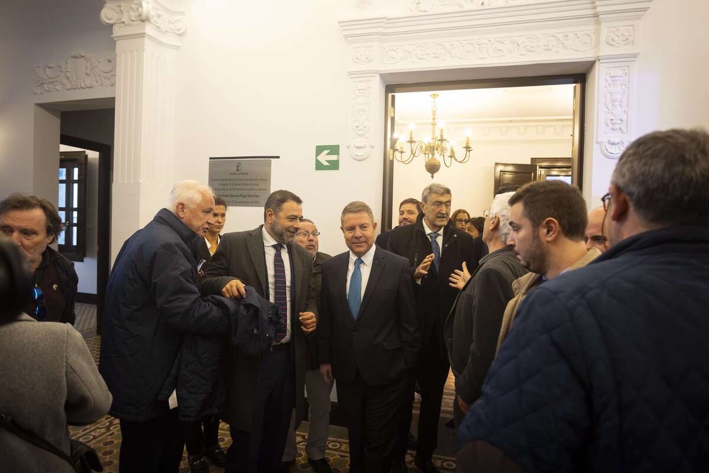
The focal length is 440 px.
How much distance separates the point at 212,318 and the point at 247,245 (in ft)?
1.90

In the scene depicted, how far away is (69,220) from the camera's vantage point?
27.2 feet

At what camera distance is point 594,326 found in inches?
30.5

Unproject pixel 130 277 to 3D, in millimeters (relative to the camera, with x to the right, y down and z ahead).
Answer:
(-1099, 198, 2148)

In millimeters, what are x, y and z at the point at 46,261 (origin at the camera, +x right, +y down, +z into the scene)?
(-1775, 145, 2525)

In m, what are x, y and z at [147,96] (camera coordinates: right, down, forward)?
(-2.00, -1.35, 4.23)

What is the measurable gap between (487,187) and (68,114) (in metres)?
7.50

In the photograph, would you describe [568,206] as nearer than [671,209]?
No

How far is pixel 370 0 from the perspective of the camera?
3.94 meters

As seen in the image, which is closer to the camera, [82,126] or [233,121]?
[233,121]

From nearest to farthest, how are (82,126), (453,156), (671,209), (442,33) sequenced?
(671,209), (442,33), (82,126), (453,156)

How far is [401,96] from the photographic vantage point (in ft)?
25.3

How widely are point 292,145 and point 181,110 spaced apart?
1.29 metres

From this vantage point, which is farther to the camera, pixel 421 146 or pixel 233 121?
pixel 421 146

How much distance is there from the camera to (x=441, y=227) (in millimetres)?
3521

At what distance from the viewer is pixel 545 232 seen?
1.53 meters

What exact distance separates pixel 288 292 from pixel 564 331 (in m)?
2.03

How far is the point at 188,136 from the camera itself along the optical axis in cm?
450

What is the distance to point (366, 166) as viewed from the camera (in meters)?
4.02

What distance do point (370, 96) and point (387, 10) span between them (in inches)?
29.8

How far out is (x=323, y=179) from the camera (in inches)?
163

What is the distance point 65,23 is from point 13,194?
408 centimetres

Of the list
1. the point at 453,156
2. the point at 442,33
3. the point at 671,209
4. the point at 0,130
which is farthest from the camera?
the point at 453,156
